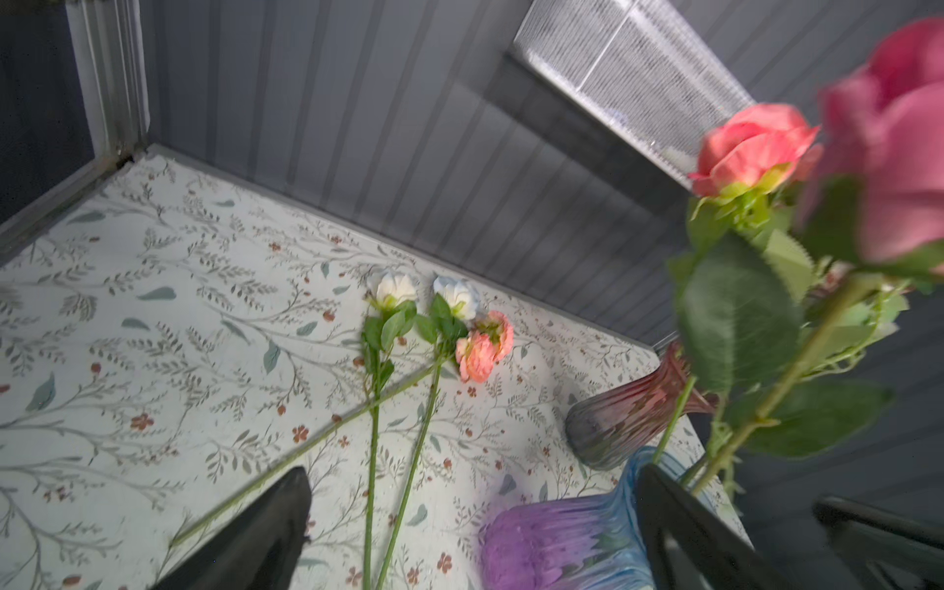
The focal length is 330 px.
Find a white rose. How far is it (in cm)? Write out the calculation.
Position in the image: (457, 291)
Opposite edges: (443, 277), (475, 315)
Span in the image = √((475 - 443)² + (315 - 277)²) = 50 px
Actual span ≈ 8.0 cm
Depth = focal length · actual span / span in the image = 330 · 8.0 / 50 = 52.8 cm
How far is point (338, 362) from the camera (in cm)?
41.8
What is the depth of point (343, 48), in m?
0.439
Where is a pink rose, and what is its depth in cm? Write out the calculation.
Position in the image: (762, 142)
Opposite edges: (729, 120), (774, 187)
Span in the image = √((774 - 729)² + (187 - 120)²) = 81 px
Actual span ≈ 5.6 cm
Depth = focal length · actual span / span in the image = 330 · 5.6 / 81 = 22.8 cm
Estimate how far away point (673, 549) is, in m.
0.080
